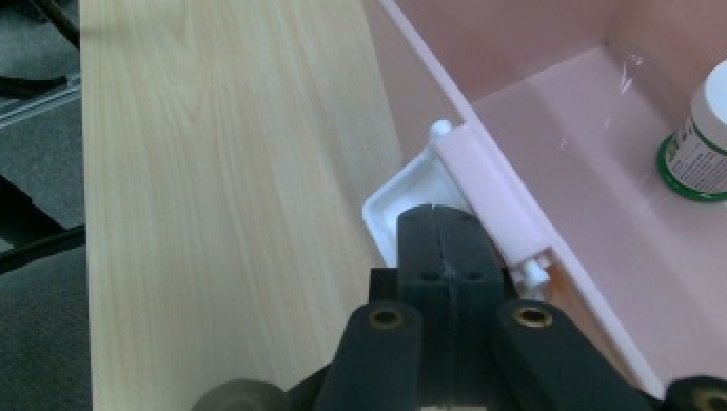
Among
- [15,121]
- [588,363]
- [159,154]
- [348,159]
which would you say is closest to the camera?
[588,363]

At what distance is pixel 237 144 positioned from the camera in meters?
0.27

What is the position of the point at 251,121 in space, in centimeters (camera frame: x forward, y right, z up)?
(27.7, -6.5, 5.0)

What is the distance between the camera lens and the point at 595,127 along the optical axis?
0.752 feet

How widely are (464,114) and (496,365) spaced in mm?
47

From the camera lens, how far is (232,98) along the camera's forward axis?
288 mm

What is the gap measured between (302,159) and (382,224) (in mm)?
161

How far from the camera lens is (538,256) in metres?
0.07

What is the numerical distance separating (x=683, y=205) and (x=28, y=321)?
40.2cm

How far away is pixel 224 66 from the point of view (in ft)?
0.99

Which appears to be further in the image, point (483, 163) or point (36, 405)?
point (36, 405)

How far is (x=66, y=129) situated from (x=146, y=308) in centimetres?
121.6

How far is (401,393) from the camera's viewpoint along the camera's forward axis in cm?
5.6

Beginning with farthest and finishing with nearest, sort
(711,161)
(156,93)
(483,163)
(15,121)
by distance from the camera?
(15,121) > (156,93) > (711,161) > (483,163)

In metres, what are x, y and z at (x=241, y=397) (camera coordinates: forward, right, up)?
(0.061, -0.016, -0.025)

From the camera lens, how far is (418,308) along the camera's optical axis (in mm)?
77

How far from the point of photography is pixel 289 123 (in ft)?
0.89

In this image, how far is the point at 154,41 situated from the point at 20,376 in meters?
0.24

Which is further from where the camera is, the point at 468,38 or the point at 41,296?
the point at 41,296

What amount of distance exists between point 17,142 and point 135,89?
1198 mm

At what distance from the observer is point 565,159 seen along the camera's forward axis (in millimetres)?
225

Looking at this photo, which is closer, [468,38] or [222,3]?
[468,38]

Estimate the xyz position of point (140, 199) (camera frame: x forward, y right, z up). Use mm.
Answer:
(267, -126, 3)
